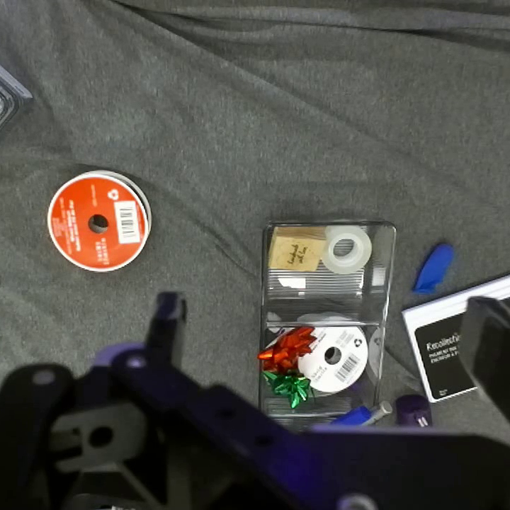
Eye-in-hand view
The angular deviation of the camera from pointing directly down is 19 degrees.
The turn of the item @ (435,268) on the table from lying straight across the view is 71 degrees.
